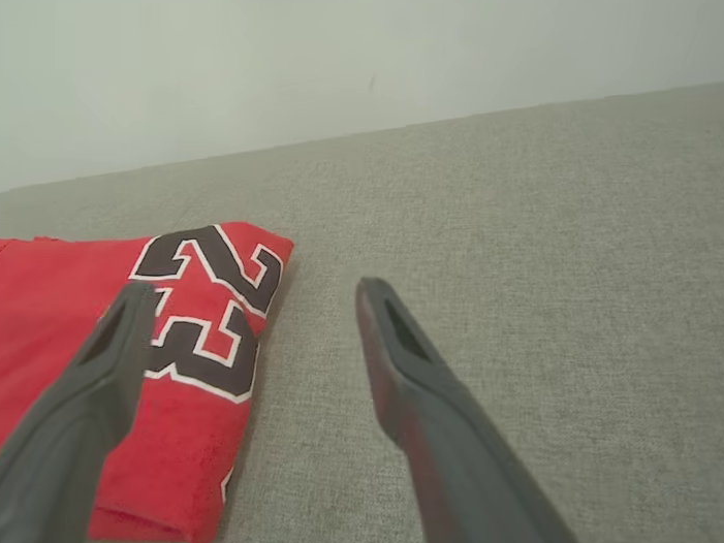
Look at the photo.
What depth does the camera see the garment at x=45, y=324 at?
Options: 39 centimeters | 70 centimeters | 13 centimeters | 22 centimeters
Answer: 22 centimeters
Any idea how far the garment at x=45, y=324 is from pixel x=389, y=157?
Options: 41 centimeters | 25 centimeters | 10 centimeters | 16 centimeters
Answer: 25 centimeters
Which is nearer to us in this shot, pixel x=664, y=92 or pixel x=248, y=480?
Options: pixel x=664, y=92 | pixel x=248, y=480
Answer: pixel x=248, y=480
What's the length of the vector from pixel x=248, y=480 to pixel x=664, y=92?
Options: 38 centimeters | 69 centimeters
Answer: 38 centimeters
